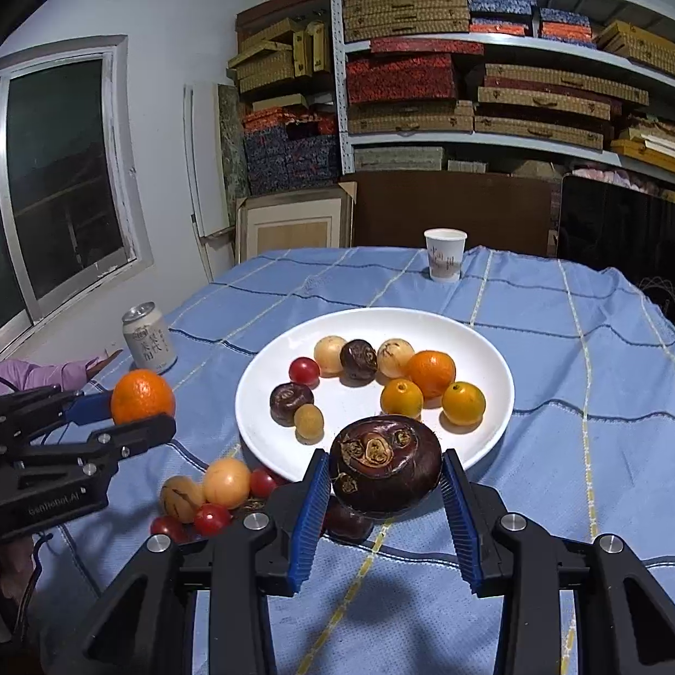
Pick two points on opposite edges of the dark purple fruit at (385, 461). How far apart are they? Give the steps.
Real size ≈ 3.6 cm
Opposite edges: (382, 416), (389, 516)
Size in pixels = √((389 − 382)² + (516 − 416)²) = 100 px
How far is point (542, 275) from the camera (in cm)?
58.3
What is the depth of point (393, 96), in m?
0.973
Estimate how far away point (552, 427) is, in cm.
27.9
